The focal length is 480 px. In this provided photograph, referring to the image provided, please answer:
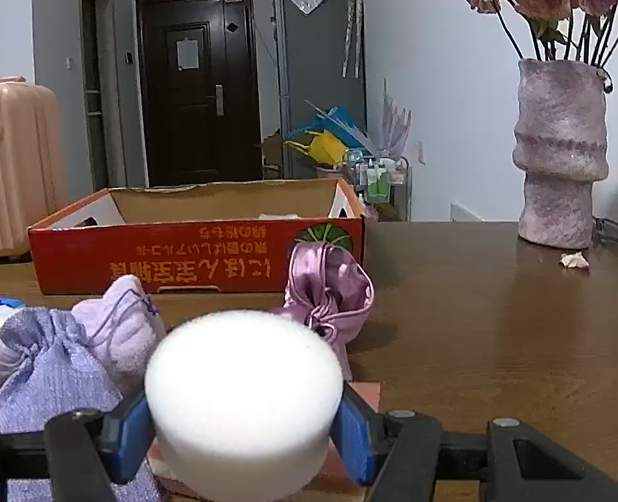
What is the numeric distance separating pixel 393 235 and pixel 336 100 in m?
2.565

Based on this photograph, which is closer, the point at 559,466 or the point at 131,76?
the point at 559,466

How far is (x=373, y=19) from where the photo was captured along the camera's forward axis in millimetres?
2531

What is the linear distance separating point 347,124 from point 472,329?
2426 mm

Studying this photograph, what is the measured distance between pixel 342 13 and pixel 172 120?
2.398 meters

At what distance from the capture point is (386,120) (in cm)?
246.7

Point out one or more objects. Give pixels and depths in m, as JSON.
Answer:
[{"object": "round white sponge", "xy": [243, 400], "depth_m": 0.109}, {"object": "open red cardboard box", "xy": [198, 257], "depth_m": 0.428}, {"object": "shiny pink satin pouch", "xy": [327, 290], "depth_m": 0.328}]

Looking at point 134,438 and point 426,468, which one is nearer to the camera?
point 426,468

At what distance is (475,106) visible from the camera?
1348 mm

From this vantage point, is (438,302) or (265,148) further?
(265,148)

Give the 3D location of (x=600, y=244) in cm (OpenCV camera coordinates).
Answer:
(40.9, -1.4, 58.5)

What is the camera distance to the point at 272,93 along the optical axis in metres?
4.630

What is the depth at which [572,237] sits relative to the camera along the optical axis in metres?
0.566

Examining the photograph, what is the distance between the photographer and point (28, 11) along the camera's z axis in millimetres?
2221

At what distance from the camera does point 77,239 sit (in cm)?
41.8

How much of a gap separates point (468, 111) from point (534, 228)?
92.9 cm

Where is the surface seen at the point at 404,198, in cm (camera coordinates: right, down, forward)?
(42.7, -23.4, 210.9)

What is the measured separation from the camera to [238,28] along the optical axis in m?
4.403
